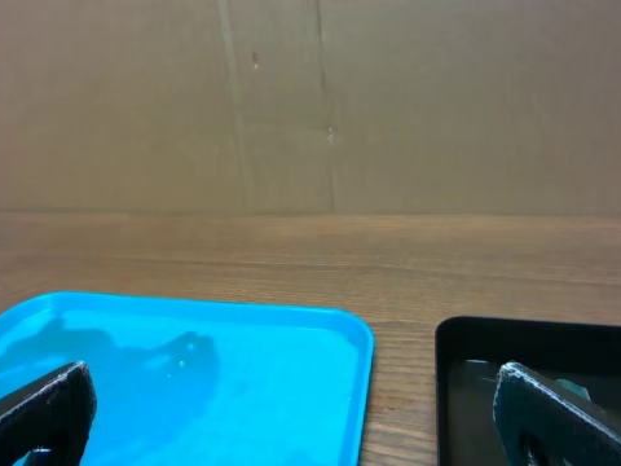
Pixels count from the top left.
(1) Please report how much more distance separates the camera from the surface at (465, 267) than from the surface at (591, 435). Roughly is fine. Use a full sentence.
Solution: The difference in camera distance, the surface at (465, 267) minus the surface at (591, 435), is 16 inches.
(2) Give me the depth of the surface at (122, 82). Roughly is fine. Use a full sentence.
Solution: The surface at (122, 82) appears at a camera distance of 26 inches.
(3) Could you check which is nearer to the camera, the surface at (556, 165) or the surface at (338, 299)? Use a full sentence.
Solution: Comparing the surface at (556, 165) with the surface at (338, 299), the nearer to the camera is the surface at (338, 299).
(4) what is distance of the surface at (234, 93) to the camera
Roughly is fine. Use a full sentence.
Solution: In camera coordinates, the surface at (234, 93) has a depth of 24 inches.
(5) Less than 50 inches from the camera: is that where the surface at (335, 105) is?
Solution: Yes
